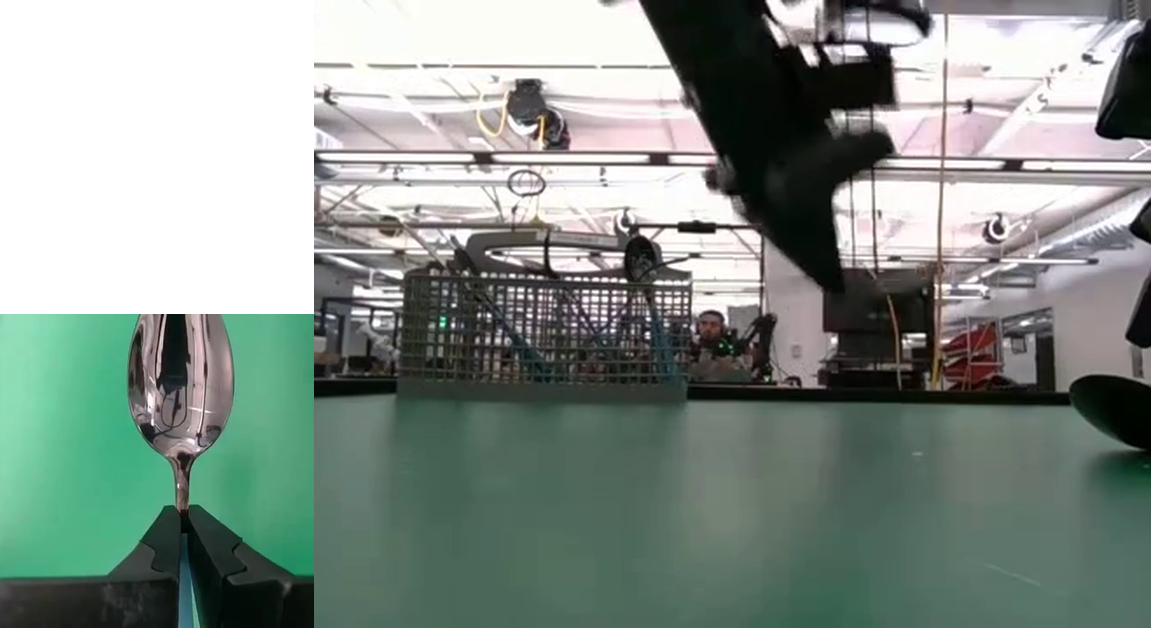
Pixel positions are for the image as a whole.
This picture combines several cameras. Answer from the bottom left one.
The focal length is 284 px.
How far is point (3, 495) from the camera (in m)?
0.255
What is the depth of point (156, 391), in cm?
9.6
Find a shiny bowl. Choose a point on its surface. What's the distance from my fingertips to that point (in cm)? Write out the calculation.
Where the fingertips would meet: pixel (184, 523), depth ~ 11.0 cm
Shiny bowl: pixel (179, 378), depth ~ 9.5 cm
Forward = object depth - fingertip depth = 9.5 - 11.0 = -1.5 cm
Right of the fingertips ~ -0.3 cm
Down from the fingertips ~ -5.1 cm
Straight-line distance = sqrt(forward**2 + right**2 + down**2) = sqrt((-1.5)**2 + (-0.3)**2 + (-5.1)**2) = 5.3 cm
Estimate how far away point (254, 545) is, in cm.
17.0
